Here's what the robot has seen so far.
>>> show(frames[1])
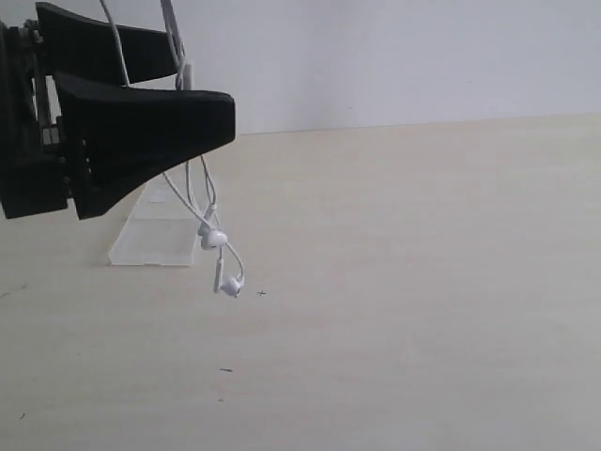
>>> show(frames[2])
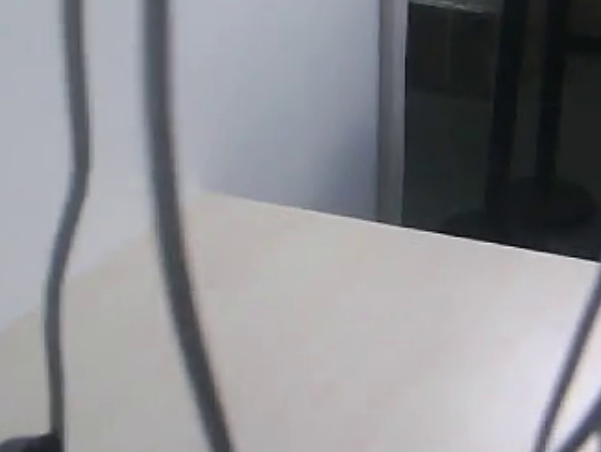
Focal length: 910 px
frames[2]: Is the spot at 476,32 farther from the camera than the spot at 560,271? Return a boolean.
True
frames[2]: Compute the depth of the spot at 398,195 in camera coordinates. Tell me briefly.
I'd say 64.0 inches.
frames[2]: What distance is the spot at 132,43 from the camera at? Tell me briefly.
Looks like 35.1 inches.
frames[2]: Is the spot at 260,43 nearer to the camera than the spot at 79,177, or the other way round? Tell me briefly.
The nearer one is the spot at 79,177.
